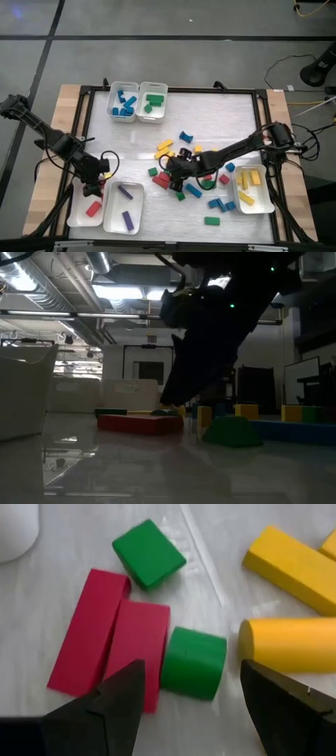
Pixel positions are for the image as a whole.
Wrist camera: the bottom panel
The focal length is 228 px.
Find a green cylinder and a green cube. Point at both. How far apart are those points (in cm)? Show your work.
Green cylinder: at (193, 662), depth ≈ 11.6 cm
Green cube: at (148, 552), depth ≈ 13.4 cm
Offset in the image plane ≈ 6.7 cm
Depth offset = 13.4 - 11.6 = 1.8 cm
Straight-line distance = sqrt(offset in the image plane^2 + depth offset^2) = sqrt(6.7^2 + 1.8^2) = 6.9 cm
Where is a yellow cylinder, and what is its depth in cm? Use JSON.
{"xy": [310, 644], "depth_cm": 10.9}
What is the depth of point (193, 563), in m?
0.155
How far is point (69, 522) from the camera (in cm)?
16.9
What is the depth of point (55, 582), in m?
0.156
